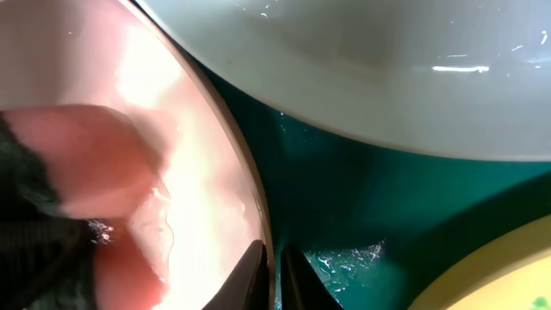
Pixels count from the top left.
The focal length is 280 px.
Q1. Estimate the distance between the camera and point column 528, row 227.
A: 84 millimetres B: 48 millimetres C: 27 millimetres
A1. A

Q2. Estimate the distance between the camera and the cyan plate at column 344, row 70.
A: 49 millimetres B: 78 millimetres
A2. B

Q3. Estimate the distance between the camera and the yellow-green plate at column 517, row 271.
A: 30 millimetres B: 49 millimetres C: 81 millimetres
A3. C

Q4. Estimate the distance between the camera and point column 405, row 107.
A: 149 millimetres B: 78 millimetres
A4. B

Q5. Estimate the distance between the camera and point column 102, row 201.
A: 180 millimetres B: 94 millimetres
A5. B

